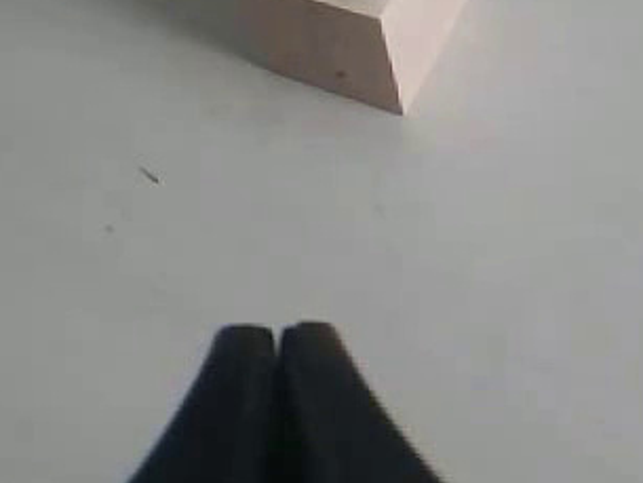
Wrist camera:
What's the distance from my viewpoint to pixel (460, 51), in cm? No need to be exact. It's about 50 centimeters away.
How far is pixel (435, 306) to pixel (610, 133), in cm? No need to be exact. About 11 centimeters apart.
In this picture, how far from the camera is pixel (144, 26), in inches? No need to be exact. I'd estimate 21 inches.
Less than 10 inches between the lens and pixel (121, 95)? no
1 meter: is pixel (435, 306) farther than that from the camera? no
